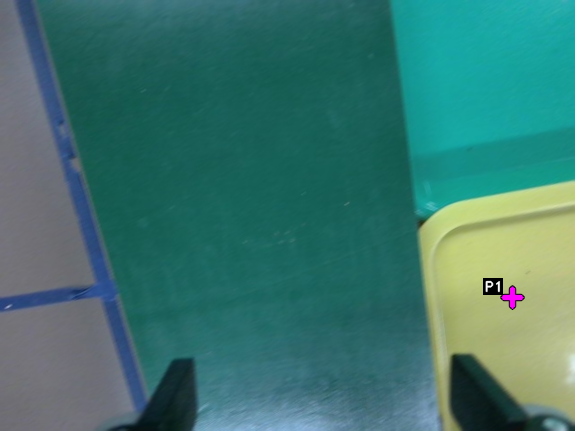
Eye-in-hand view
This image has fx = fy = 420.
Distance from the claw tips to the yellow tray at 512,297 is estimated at 19 centimeters.
